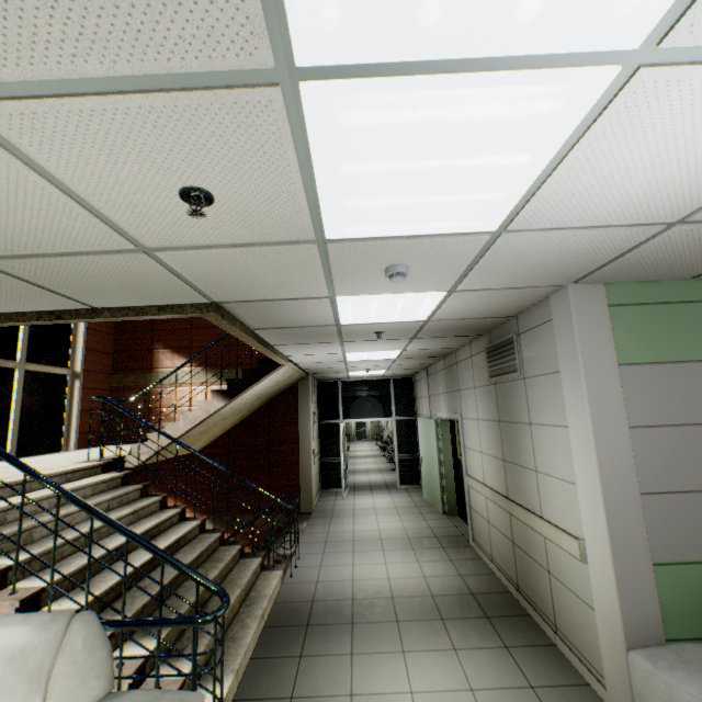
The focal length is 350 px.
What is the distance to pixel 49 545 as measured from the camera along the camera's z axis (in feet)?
10.7

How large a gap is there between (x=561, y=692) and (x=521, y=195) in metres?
3.81

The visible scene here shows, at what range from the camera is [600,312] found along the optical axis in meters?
2.90

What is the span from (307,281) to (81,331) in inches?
315

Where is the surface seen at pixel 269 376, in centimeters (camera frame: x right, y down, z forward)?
(-149, 47, 640)

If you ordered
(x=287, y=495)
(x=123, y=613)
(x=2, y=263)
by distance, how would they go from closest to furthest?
(x=2, y=263) → (x=123, y=613) → (x=287, y=495)

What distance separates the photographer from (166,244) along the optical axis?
6.35 feet

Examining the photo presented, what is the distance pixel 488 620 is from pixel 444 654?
79cm

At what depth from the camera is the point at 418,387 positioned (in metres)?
10.1

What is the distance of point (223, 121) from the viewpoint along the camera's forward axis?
1146 millimetres

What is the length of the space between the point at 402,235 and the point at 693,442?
9.42ft

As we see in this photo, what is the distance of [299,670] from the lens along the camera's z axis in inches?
127

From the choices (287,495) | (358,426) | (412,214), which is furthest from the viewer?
(358,426)

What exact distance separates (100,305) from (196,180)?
82.5 inches

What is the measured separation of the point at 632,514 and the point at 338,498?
7.75 m

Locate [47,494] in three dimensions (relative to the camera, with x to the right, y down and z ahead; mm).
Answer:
(-3363, 1587, 3893)

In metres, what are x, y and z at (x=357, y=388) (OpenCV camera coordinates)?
(0.19, 1.16, 10.80)

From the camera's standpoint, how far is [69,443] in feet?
25.0

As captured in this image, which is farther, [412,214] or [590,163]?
[412,214]

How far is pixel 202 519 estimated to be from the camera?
200 inches

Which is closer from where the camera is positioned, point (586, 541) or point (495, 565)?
point (586, 541)

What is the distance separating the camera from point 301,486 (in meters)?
8.43

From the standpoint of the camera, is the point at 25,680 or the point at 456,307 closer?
the point at 25,680
